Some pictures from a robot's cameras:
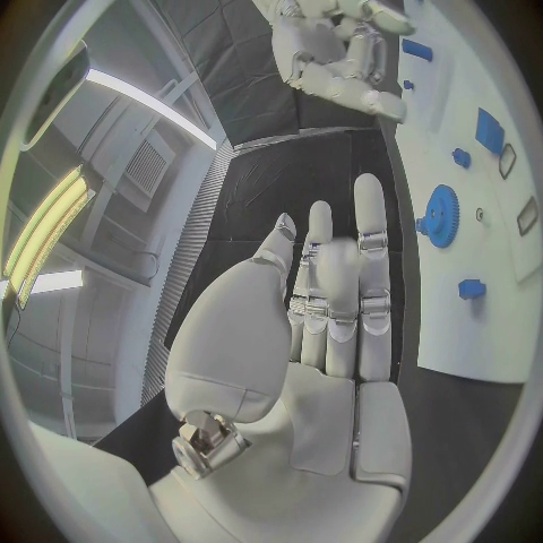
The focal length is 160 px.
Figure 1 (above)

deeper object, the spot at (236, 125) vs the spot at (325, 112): The spot at (236, 125)
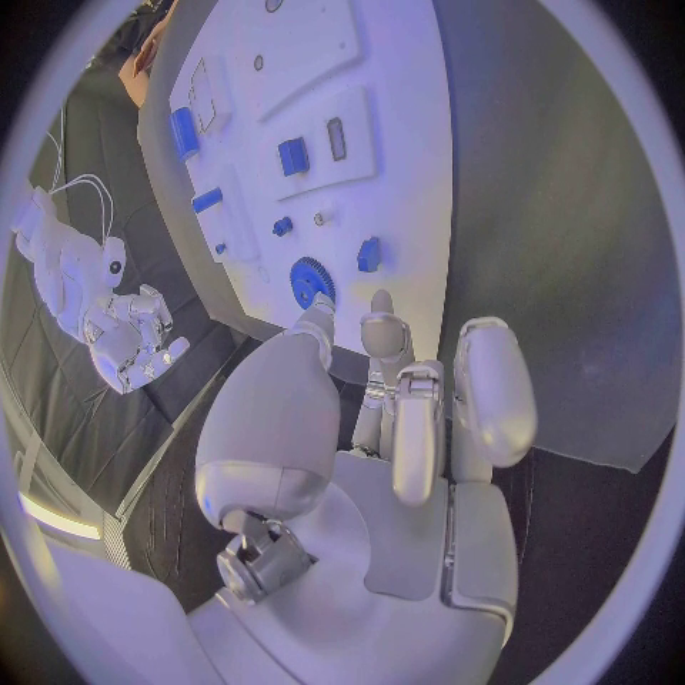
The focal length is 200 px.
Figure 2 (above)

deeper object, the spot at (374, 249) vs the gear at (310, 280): The gear at (310, 280)
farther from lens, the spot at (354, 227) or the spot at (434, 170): The spot at (354, 227)
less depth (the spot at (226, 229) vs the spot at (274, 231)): The spot at (274, 231)
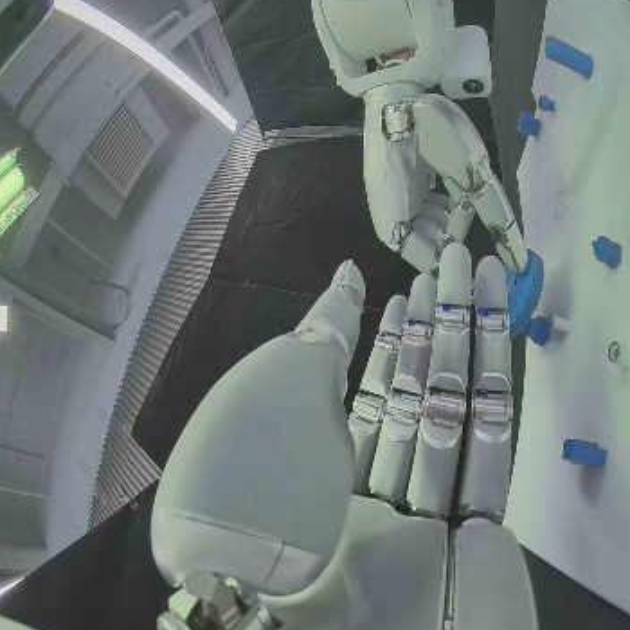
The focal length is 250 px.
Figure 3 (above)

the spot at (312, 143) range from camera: 1216mm
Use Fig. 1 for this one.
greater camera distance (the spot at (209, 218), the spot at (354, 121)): The spot at (209, 218)
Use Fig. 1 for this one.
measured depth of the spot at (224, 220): 1093mm
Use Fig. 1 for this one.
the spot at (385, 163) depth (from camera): 689mm
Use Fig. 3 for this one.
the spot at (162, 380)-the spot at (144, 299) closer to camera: The spot at (162, 380)
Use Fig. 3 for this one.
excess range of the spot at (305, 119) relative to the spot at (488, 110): 320mm
